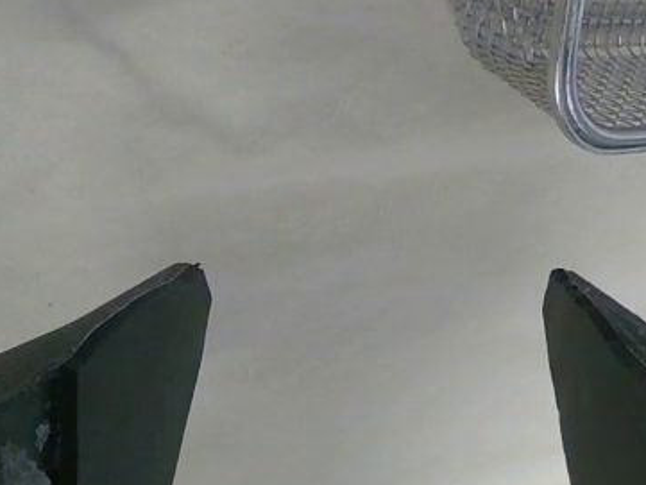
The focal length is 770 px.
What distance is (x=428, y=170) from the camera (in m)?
0.26

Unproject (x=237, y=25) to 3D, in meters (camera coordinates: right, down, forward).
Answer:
(-0.024, -0.061, 0.217)

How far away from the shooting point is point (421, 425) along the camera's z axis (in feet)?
1.08

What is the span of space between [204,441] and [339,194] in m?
0.11

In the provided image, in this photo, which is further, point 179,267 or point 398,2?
point 398,2

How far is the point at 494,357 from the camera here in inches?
12.76

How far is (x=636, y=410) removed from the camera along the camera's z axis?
3.53 inches

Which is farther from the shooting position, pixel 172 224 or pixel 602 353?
pixel 172 224

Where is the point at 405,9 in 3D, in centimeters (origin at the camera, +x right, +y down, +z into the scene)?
(2.5, -7.1, 23.0)

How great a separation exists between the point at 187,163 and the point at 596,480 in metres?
0.16

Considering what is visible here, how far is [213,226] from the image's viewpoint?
24.7 cm

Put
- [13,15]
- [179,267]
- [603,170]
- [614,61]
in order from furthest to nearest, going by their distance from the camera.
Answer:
[603,170]
[614,61]
[13,15]
[179,267]

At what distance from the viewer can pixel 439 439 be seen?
1.109 ft

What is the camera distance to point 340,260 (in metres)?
0.27

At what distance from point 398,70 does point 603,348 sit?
0.15 meters

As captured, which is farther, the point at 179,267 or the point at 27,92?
the point at 27,92

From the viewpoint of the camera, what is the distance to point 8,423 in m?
0.08

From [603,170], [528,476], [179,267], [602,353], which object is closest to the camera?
[602,353]

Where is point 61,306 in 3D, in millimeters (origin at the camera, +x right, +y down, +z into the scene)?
(-78, 19, 245)

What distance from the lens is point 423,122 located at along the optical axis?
25.3 centimetres

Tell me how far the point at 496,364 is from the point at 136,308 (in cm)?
23.5

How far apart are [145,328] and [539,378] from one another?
0.26 m
